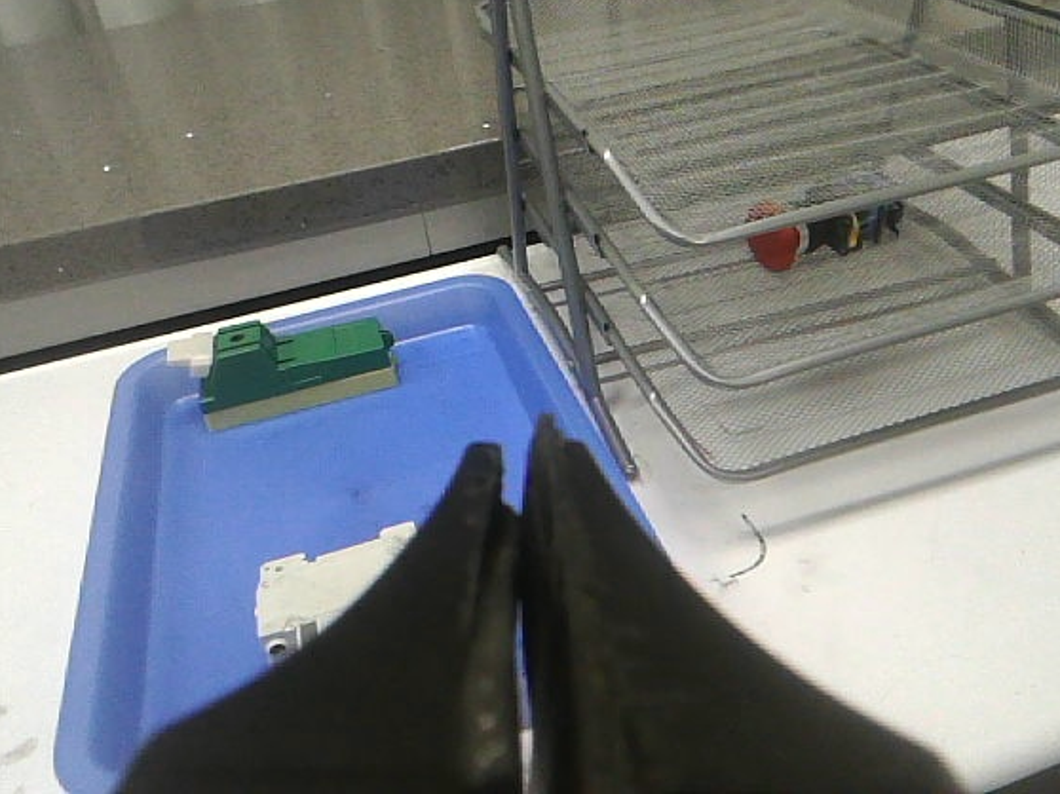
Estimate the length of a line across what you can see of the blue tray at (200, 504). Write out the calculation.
Physical size ≈ 27.2 cm
Edges: (80, 597), (553, 362)
Apparent size = √((553 - 80)² + (597 - 362)²) = 528 px
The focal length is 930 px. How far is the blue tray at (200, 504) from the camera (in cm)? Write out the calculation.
Distance = focal length × physical size / apparent size = 930 × 27.2 / 528 = 47.9 cm
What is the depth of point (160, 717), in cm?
40.8
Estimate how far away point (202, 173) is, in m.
0.710
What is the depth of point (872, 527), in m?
0.452
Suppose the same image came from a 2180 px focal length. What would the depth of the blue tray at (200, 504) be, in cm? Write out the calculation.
Distance = focal length × physical size / apparent size = 2180 × 27.2 / 528 = 112.3 cm
